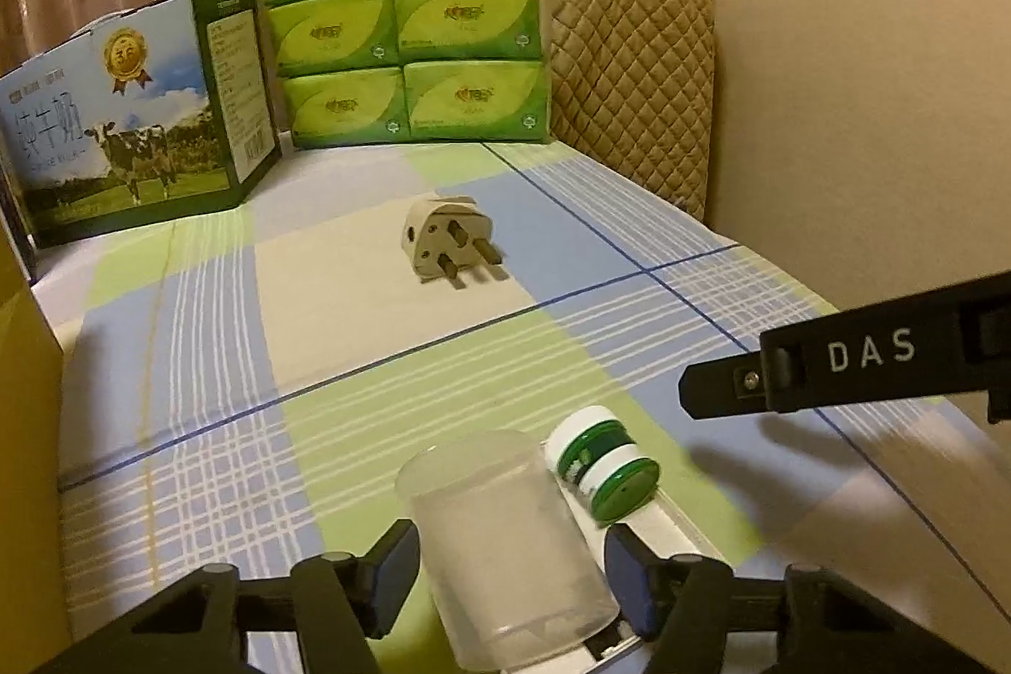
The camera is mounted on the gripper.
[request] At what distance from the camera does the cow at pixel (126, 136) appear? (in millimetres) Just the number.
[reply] 337
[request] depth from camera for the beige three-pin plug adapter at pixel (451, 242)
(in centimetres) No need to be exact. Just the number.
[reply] 30
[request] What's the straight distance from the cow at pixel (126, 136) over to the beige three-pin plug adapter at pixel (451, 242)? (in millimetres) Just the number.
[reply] 325
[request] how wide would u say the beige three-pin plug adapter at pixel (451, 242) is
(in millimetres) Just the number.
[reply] 54
